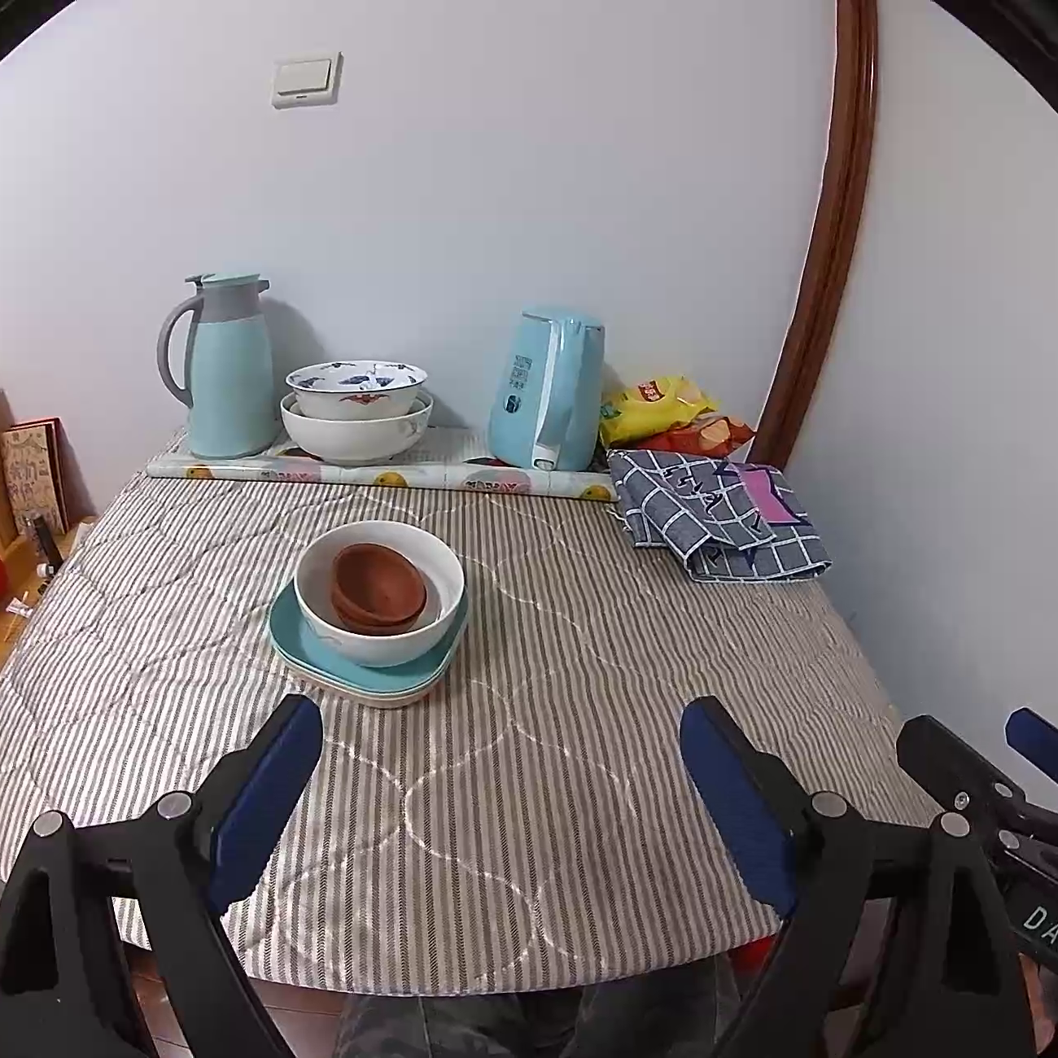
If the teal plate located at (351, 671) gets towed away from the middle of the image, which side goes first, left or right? left
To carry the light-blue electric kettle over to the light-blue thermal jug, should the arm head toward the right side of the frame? no
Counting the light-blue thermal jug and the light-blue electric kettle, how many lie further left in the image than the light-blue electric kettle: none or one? one
